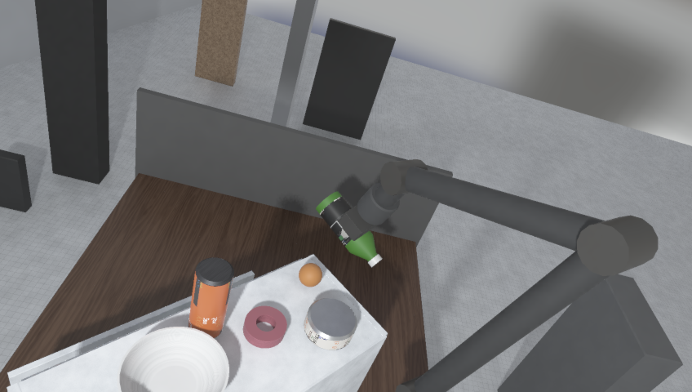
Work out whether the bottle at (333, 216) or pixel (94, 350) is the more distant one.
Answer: the bottle at (333, 216)
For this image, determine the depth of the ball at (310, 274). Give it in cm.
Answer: 85.3 centimetres
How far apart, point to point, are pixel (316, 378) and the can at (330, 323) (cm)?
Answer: 8.7 centimetres
